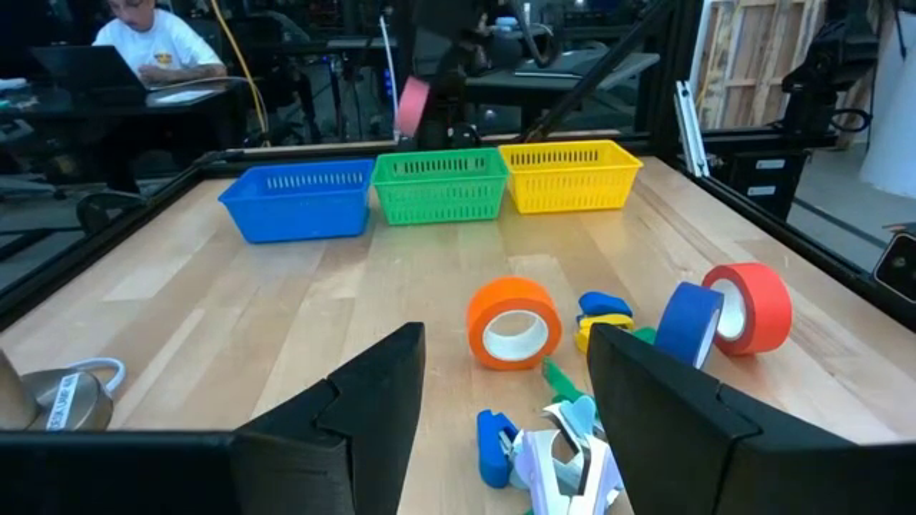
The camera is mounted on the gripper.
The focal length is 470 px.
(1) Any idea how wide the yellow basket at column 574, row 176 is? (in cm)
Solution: 14.2 cm
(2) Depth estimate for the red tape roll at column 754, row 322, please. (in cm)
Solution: 29.2 cm
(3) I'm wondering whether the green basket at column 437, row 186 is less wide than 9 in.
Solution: Yes
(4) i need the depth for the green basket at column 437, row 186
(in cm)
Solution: 49.7 cm
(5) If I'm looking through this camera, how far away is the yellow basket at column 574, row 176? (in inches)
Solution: 20.4 in
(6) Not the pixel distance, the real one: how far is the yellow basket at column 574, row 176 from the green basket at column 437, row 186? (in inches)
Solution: 6.1 in
